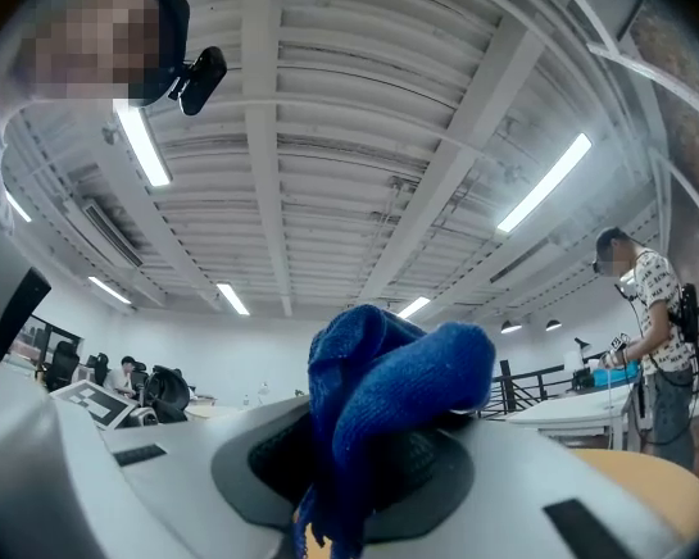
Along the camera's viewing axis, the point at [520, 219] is 58.5 in out.
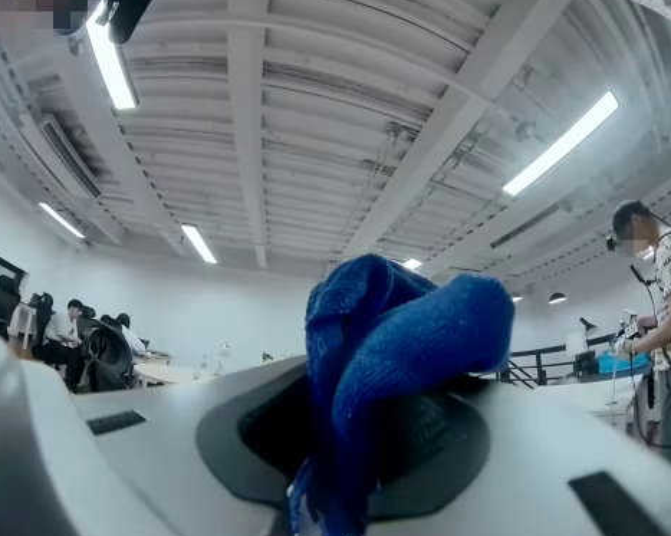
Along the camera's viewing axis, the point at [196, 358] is 126.2 in out.
